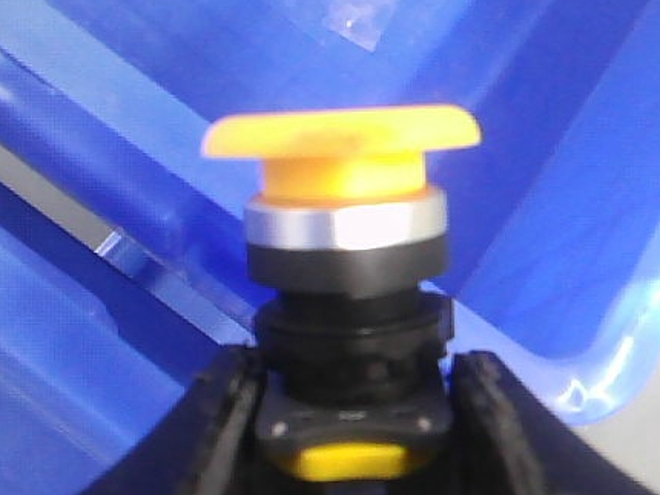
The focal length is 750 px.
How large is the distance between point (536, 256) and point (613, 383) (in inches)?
4.57

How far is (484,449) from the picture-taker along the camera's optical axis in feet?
0.32

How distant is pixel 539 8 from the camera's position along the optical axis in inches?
17.25

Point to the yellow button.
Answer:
[344, 193]

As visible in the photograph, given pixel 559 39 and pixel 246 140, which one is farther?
pixel 559 39

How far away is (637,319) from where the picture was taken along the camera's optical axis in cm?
19.2

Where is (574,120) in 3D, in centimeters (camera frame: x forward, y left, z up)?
(41.2, -13.5, 7.0)

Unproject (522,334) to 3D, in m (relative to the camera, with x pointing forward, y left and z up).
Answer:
(0.242, -0.062, -0.028)

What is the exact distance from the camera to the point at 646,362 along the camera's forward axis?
0.618 ft

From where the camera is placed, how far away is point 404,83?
0.40 m

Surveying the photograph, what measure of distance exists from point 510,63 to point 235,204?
286mm

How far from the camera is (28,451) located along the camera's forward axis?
1.025 feet

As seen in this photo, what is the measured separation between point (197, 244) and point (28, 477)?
0.17m

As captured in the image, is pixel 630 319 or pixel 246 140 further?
pixel 630 319

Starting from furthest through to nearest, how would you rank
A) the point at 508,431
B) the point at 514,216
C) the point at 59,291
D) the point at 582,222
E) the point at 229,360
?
the point at 514,216, the point at 582,222, the point at 59,291, the point at 229,360, the point at 508,431

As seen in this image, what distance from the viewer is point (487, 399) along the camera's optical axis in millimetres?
103

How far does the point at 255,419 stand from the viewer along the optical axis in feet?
0.37
